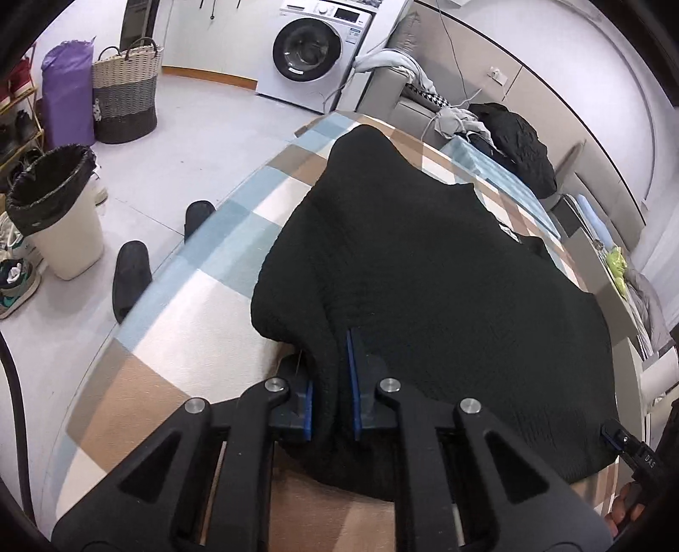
> I'd like to know the distance between the white washing machine located at column 314, row 47 and the spot located at column 178, row 323. In mm, please. Digits only.
2142
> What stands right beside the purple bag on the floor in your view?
A woven basket
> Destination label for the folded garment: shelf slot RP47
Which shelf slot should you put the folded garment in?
RP47
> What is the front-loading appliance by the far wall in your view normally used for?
Washing clothes
> If you measured straight from the spot at column 386, row 418 to the spot at column 438, row 129 with a ruler, what would you get, in mm? Digits only.
1829
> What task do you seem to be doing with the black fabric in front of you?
Folding a black garment
> I'm trying to figure out how much farther back the white washing machine located at column 314, row 47 is than the spot located at column 178, row 323. Any idea, in mm? Digits only.
1309
> Tell me the distance from the viewpoint to the spot at column 438, row 129. In mm, please. Digits only.
1456
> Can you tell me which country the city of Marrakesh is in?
Morocco
